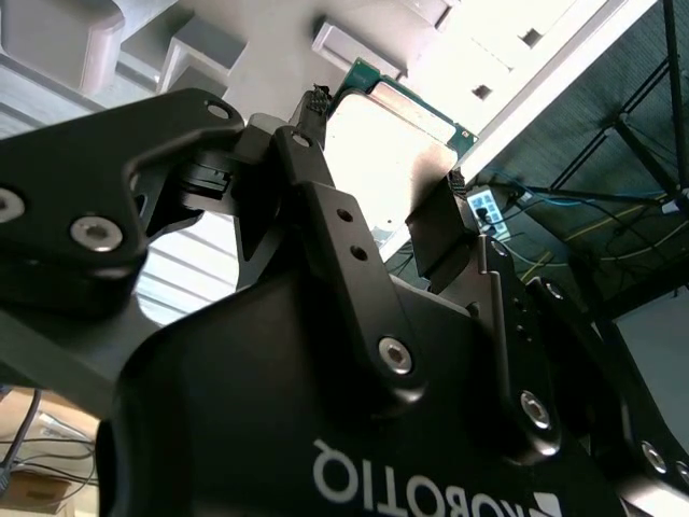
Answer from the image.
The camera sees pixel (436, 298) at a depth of 104 mm.
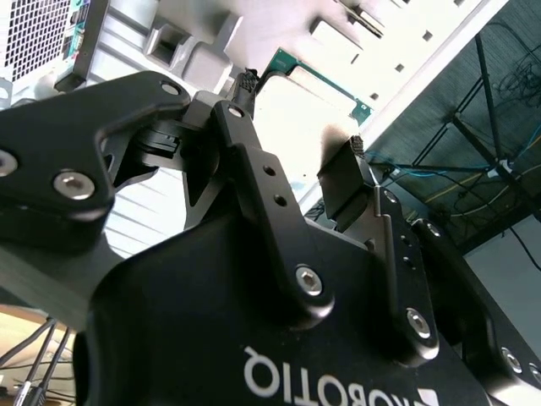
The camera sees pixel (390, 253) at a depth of 96 mm.
